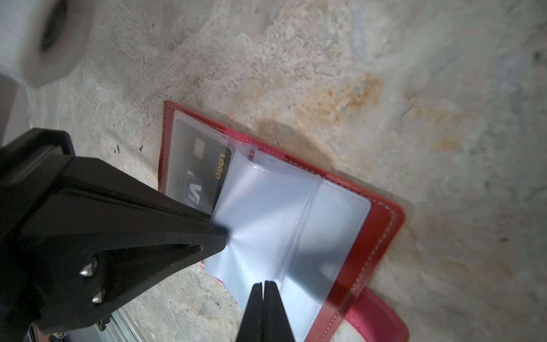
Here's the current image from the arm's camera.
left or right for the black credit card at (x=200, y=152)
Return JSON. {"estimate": "left"}
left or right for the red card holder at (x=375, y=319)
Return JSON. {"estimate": "right"}
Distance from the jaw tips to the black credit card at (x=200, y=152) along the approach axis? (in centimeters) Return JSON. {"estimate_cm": 7.2}
